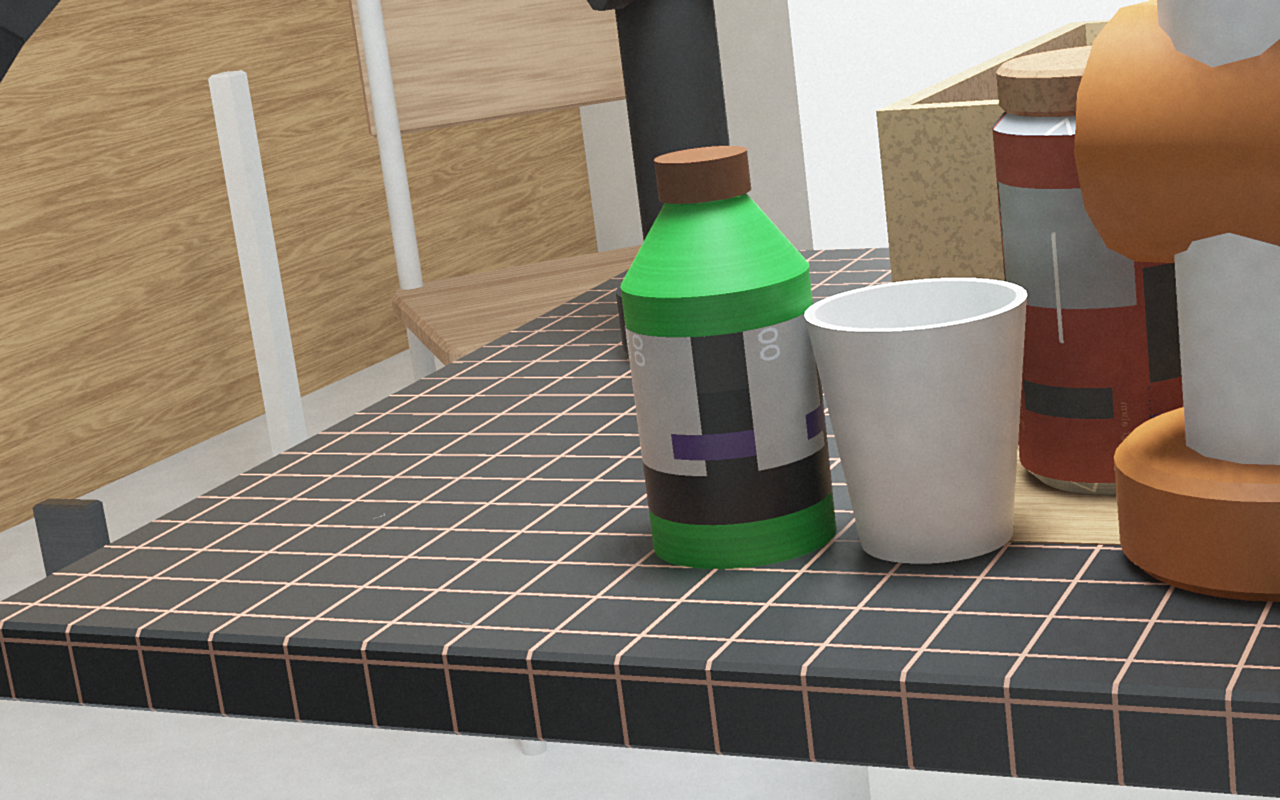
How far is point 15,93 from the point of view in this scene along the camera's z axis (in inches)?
137.39

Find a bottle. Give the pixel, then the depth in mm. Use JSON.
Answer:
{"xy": [725, 374], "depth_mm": 679}

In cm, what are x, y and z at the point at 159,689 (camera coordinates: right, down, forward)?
(-15.8, 9.5, 71.1)

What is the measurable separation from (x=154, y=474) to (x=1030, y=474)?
3.120 m

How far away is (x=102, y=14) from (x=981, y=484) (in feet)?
10.592

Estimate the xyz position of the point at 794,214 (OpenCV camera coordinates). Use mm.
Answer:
(344, -413, 4812)

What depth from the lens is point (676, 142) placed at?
3.135 ft

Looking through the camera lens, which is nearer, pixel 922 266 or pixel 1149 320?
pixel 1149 320

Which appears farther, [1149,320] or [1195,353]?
[1149,320]

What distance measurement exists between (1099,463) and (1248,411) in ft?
0.326

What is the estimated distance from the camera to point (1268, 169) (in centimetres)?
58.2

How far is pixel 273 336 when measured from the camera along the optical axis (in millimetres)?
2983

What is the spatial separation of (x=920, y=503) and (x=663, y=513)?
0.087 meters

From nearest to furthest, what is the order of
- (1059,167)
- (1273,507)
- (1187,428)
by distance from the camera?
1. (1273,507)
2. (1187,428)
3. (1059,167)

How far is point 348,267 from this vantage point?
167.66 inches

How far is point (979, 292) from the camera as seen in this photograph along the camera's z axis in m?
0.699

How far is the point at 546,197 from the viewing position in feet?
16.034

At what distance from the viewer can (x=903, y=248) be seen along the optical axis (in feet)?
2.697
